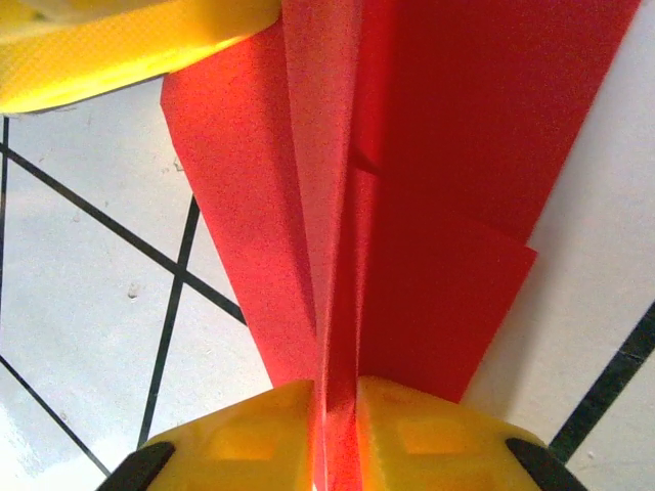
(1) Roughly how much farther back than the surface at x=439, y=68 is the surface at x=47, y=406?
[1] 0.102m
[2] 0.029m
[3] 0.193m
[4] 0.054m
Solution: [1]
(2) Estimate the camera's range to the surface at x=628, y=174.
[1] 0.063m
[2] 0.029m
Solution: [1]
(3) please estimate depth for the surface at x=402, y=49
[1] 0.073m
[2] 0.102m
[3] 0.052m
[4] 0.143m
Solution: [1]
